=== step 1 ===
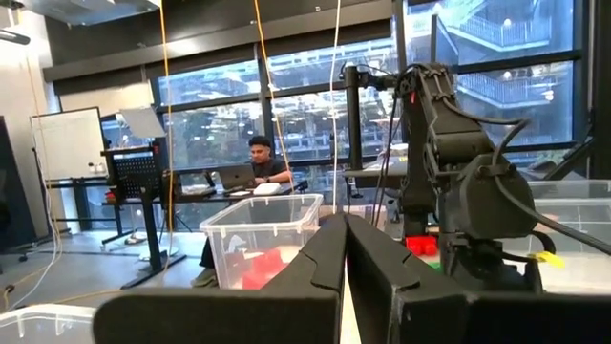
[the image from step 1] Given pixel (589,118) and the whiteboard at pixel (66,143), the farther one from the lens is the whiteboard at pixel (66,143).
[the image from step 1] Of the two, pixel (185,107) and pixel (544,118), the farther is pixel (185,107).
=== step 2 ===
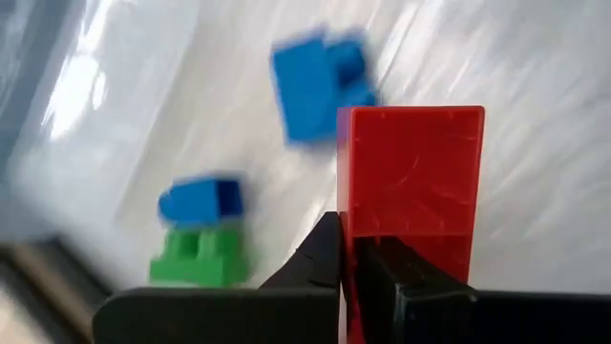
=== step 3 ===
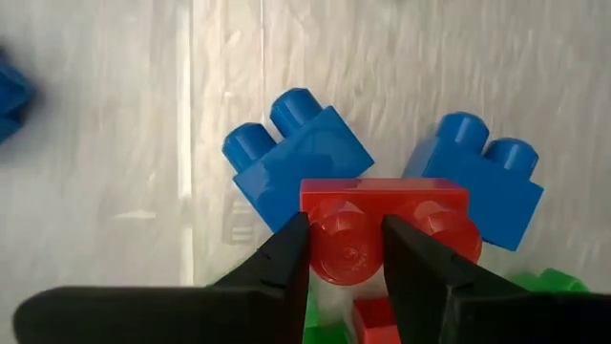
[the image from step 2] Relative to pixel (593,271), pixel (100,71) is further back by 0.13 m.
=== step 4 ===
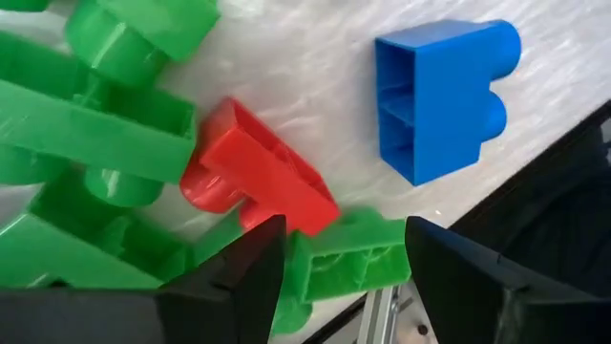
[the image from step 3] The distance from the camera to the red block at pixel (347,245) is 0.09 m.
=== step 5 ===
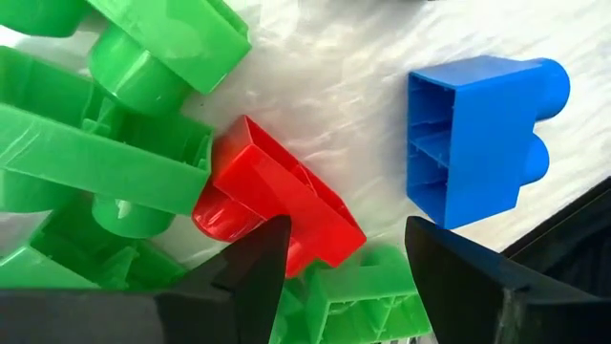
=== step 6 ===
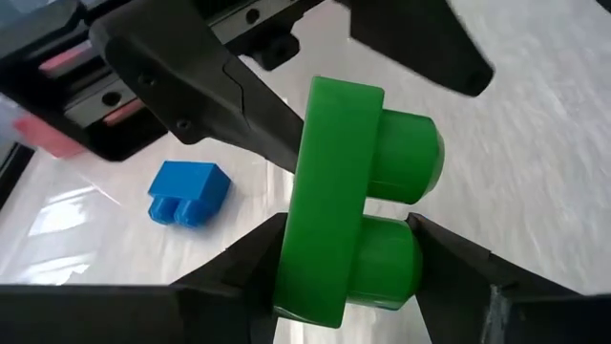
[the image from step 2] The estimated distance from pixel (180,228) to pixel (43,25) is 0.28 m.
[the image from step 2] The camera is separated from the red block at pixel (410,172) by 0.08 m.
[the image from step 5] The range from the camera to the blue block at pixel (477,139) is 0.11 m.
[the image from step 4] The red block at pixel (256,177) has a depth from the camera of 0.12 m.
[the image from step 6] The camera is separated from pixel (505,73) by 0.28 m.
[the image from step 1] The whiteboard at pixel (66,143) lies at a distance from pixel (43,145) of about 0.31 m.
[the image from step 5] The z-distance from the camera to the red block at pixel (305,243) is 0.11 m.
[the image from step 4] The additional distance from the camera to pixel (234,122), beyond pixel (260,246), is 0.03 m.
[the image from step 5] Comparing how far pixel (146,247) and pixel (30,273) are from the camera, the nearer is pixel (30,273).
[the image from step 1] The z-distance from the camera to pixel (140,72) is 3.49 m.
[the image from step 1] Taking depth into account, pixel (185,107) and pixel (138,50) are 0.80 m apart.
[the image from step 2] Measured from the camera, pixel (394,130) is 0.08 m away.
